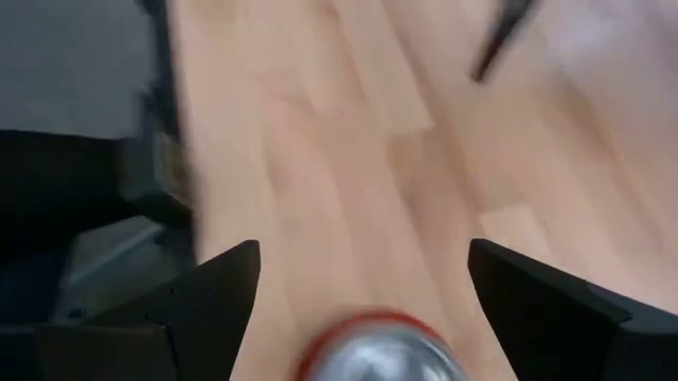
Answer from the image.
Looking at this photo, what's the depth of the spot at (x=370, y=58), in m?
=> 0.307
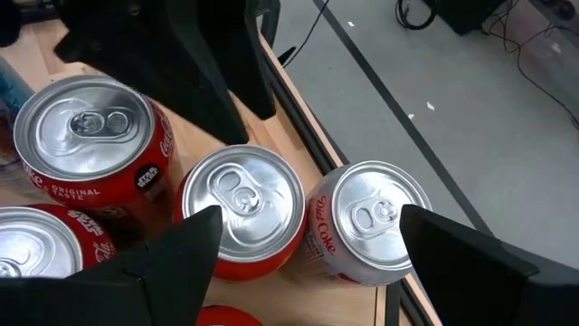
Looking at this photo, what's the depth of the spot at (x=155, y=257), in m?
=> 0.066
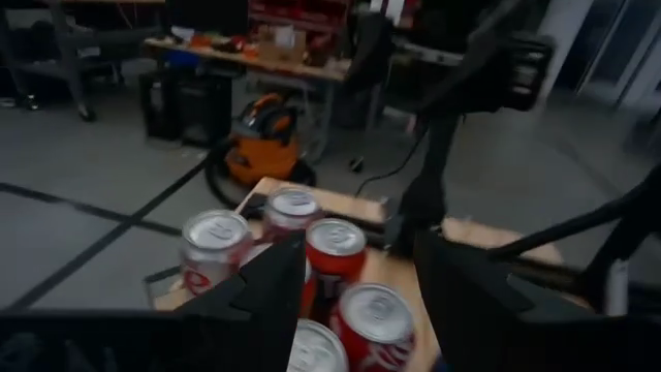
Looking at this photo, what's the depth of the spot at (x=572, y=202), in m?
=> 2.872
